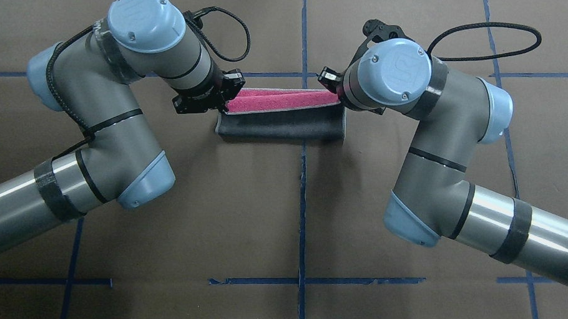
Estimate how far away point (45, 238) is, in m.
0.773
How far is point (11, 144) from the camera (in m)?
0.835
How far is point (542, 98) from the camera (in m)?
0.885
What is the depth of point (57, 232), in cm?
78.5
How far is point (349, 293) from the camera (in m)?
0.746
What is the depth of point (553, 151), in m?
0.842
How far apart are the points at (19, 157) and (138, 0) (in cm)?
52.6
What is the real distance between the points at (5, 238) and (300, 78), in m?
0.562
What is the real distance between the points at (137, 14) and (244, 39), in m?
0.440
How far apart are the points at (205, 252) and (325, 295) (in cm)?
22.4
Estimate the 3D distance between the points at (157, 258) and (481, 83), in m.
0.603
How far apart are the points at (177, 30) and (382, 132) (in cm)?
46.1
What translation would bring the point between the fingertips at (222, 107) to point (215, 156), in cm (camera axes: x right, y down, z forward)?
-1.7, 9.2, 1.5
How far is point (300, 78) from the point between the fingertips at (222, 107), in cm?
17.5
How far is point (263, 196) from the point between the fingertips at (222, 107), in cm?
18.4
